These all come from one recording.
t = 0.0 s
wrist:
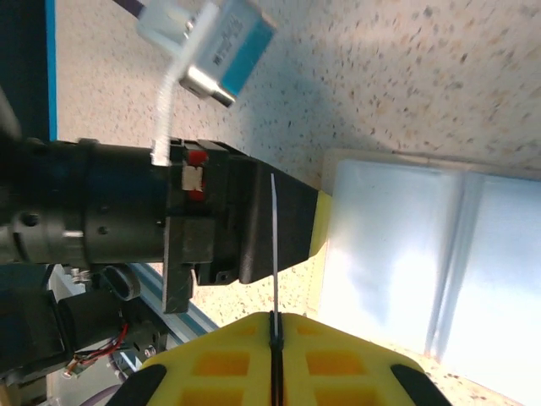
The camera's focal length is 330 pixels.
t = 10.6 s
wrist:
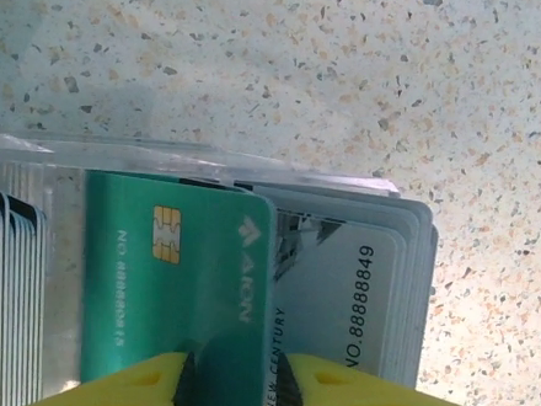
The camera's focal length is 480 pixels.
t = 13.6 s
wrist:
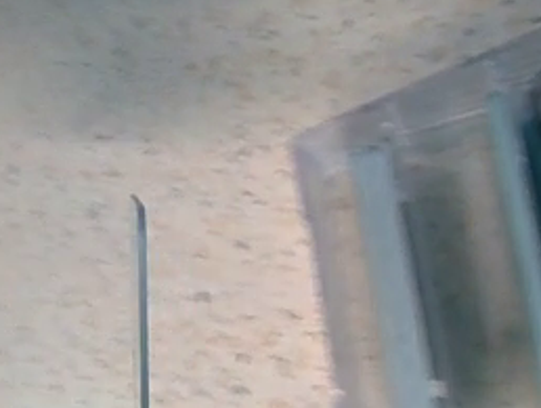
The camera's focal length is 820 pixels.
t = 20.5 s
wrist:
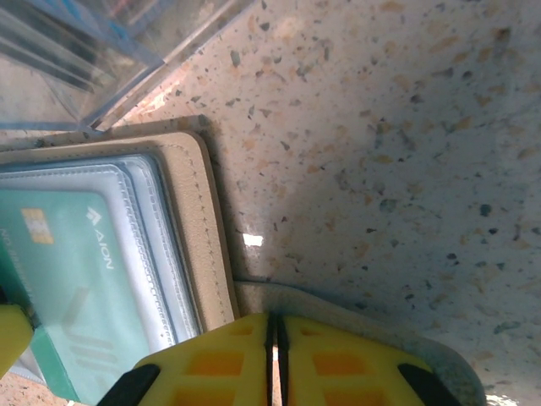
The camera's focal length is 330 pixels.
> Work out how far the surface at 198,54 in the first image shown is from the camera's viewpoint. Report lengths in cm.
13.0
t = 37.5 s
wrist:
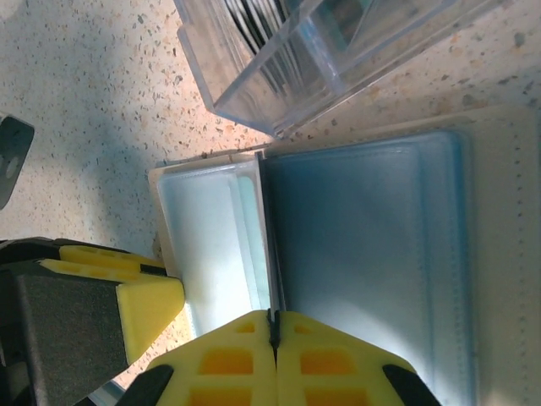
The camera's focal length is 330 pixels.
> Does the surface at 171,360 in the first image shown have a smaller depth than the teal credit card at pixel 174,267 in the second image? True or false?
true
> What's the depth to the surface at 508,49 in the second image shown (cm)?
17.9
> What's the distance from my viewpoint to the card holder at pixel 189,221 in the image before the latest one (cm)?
8.4
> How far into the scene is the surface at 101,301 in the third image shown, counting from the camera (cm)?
35.2
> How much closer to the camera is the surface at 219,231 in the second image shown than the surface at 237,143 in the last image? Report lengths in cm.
4.8
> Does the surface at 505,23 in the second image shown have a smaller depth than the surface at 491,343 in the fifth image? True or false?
false
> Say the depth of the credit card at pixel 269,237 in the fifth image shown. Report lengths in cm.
12.4
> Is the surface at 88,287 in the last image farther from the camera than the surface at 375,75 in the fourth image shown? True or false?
true
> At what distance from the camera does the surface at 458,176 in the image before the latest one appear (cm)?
6.3
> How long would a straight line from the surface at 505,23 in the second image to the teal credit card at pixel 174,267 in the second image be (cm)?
15.1
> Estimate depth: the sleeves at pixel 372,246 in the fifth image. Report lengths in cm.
10.4
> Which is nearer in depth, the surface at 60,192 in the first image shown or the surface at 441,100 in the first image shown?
surface at 60,192 in the first image shown
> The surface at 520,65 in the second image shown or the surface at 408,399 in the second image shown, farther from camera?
surface at 520,65 in the second image shown
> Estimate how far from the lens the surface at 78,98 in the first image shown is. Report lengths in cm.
44.7
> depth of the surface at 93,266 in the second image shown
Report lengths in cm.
12.2
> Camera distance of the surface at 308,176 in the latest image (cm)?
11.4
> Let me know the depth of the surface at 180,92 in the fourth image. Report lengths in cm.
7.7
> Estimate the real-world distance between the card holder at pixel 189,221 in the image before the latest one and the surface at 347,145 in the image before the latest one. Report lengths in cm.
4.3
